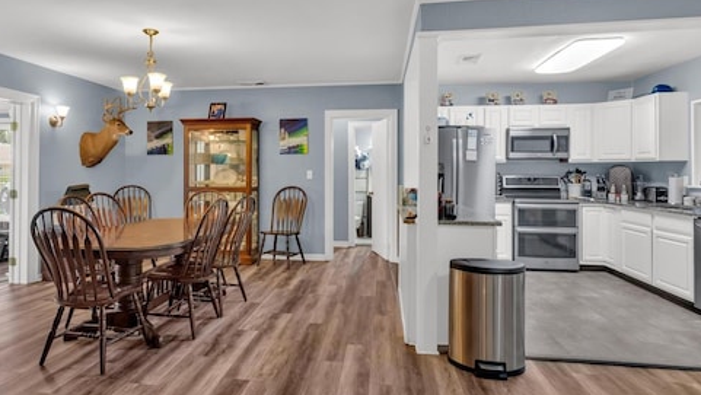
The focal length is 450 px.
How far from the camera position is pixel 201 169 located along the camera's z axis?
19.8 feet

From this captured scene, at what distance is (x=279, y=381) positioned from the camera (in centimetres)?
263

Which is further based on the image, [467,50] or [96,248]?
[467,50]

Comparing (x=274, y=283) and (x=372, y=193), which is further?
(x=372, y=193)

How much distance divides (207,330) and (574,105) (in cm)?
502

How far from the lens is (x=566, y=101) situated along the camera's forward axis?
6.02 metres

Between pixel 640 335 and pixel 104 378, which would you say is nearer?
pixel 104 378

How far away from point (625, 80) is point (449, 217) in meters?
4.12

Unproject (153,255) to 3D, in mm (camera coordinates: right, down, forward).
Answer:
(-1289, 380, 2853)

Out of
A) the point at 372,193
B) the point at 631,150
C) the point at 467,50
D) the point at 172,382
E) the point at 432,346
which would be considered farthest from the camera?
the point at 372,193

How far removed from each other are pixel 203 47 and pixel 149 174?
9.63 ft

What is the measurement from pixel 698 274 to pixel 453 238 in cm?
235

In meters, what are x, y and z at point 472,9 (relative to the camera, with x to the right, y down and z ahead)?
(0.82, -1.27, 3.06)

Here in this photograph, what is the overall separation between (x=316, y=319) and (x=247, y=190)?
2.66 metres

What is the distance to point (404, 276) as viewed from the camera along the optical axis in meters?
3.73

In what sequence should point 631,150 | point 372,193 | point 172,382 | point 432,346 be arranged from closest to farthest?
point 172,382 → point 432,346 → point 631,150 → point 372,193

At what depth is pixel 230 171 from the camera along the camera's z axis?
6.00 m

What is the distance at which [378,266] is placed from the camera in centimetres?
589

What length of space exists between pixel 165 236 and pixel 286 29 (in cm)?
199

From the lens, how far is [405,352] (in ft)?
10.3

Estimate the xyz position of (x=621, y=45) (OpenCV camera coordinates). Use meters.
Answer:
(2.45, -1.39, 4.27)

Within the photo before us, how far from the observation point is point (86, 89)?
557cm

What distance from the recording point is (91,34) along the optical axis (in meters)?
3.67
